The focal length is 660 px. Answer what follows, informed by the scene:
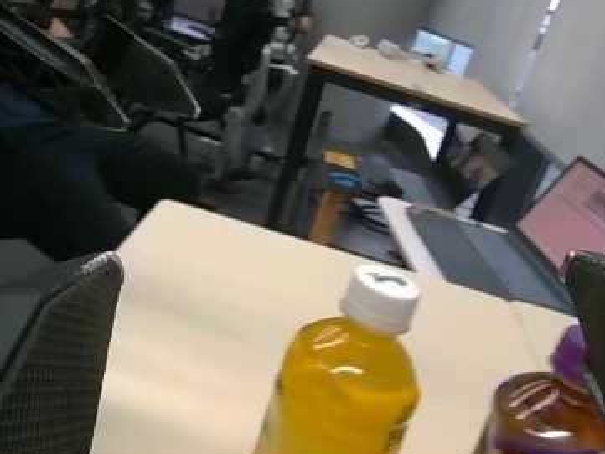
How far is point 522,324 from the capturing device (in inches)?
25.95

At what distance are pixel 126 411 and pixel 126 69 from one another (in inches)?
7.81

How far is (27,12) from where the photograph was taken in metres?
0.286

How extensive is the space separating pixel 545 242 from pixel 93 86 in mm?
1102

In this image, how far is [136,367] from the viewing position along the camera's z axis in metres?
0.430

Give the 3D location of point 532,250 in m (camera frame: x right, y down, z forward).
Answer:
(0.435, 0.045, 1.244)

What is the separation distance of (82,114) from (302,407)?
15.5cm

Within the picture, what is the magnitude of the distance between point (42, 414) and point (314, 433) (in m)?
0.215

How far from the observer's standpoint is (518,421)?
287 millimetres

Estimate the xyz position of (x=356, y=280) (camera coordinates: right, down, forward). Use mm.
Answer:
(22, 22, 274)

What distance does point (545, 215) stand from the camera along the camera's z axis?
127.1cm

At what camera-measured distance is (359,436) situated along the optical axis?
27.0cm

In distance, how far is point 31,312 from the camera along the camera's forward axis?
0.073m

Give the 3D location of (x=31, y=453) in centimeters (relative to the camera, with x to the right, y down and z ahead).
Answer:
(-2.9, 2.4, 6.9)

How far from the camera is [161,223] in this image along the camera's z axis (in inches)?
25.61

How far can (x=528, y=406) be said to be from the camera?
290 mm

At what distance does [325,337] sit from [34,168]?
1107 millimetres

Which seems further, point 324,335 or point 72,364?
point 324,335

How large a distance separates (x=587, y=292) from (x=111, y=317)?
7.2 cm
